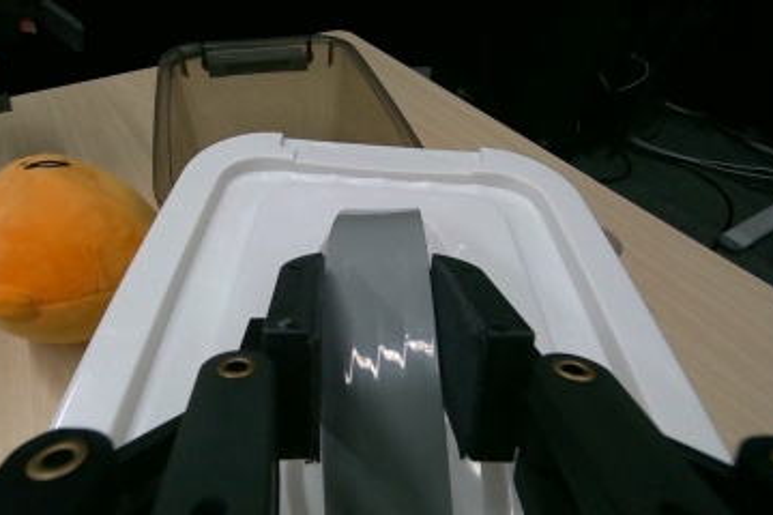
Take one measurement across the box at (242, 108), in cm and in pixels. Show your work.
True size ≈ 17.1 cm
Edge pixels: (155, 127), (376, 79)
Size in pixels = √((376 − 155)² + (127 − 79)²) = 226 px
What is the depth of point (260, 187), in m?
0.187
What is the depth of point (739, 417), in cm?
31.3
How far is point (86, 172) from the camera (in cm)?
32.1
